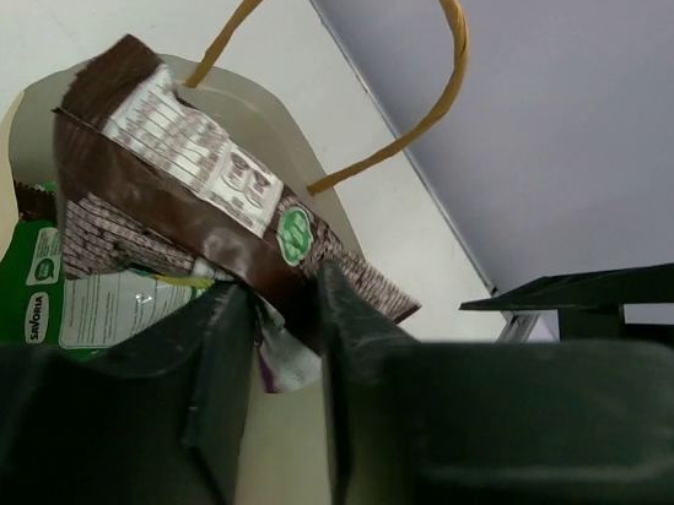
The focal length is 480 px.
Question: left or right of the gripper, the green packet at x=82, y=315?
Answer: Looks like left.

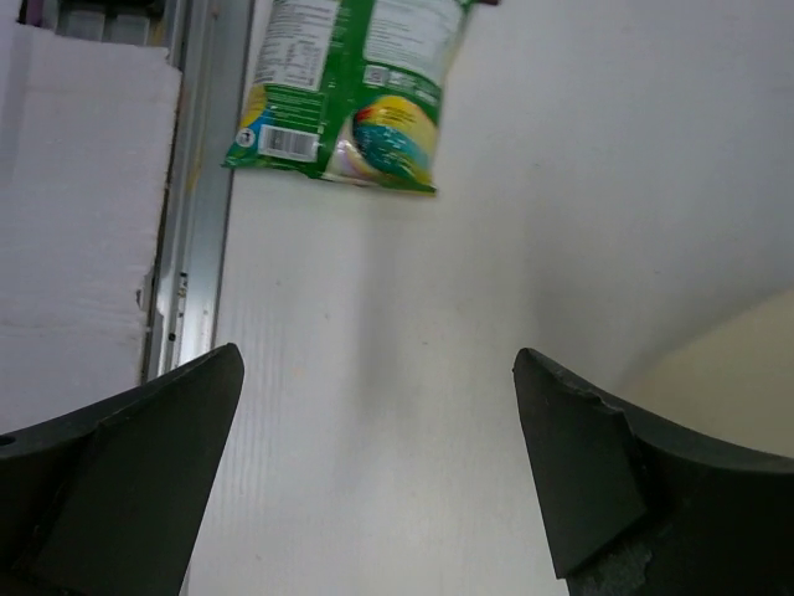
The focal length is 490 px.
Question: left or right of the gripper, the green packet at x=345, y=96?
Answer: Looks like left.

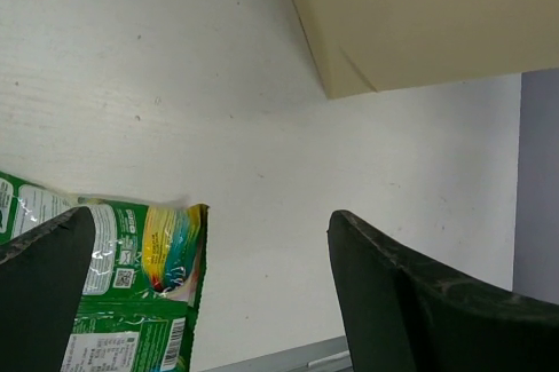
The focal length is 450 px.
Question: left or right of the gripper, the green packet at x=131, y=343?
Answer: Looks like left.

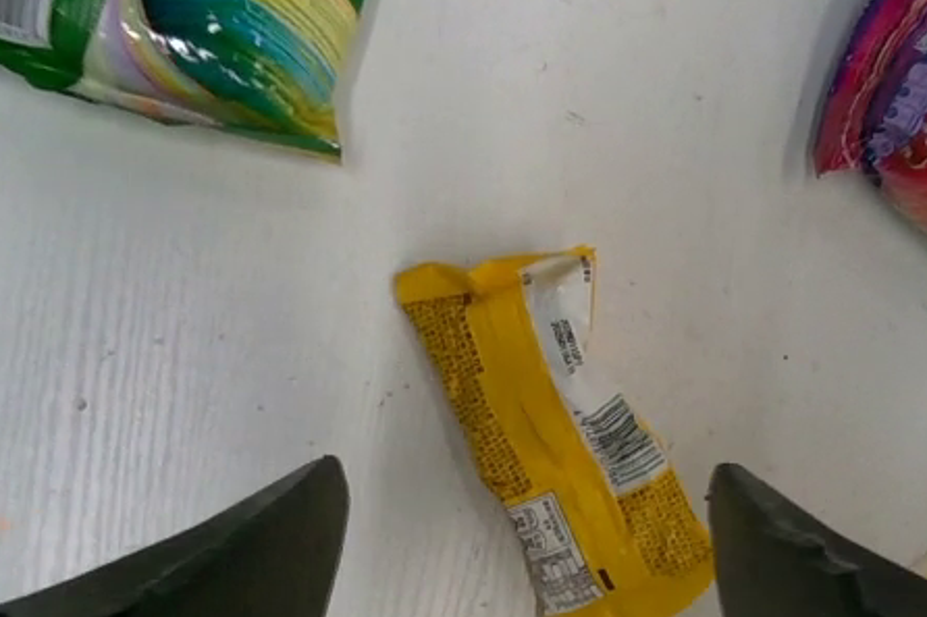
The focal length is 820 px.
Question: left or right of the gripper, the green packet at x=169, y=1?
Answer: Looks like left.

